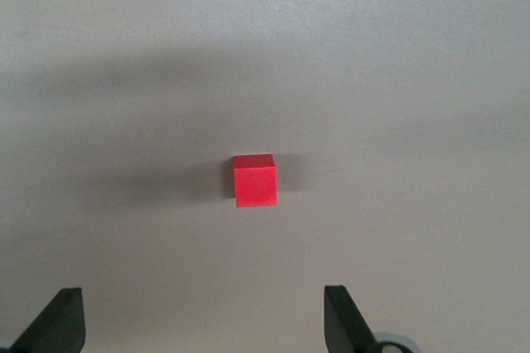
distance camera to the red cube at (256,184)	34.2 centimeters
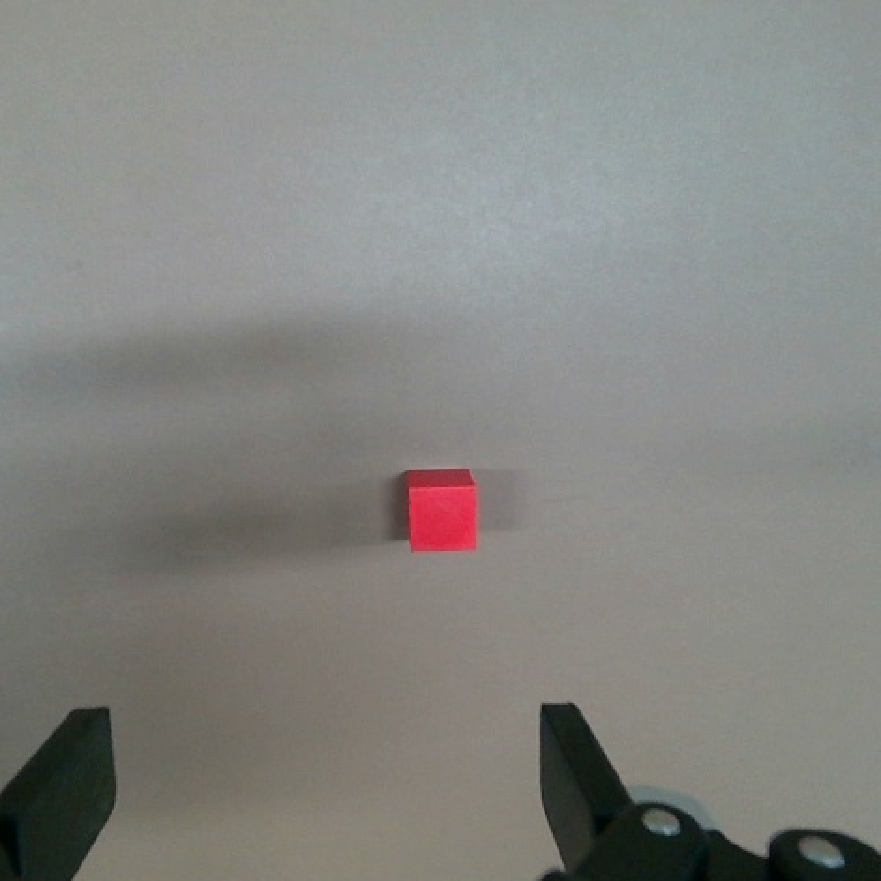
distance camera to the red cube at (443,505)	37.6 centimeters
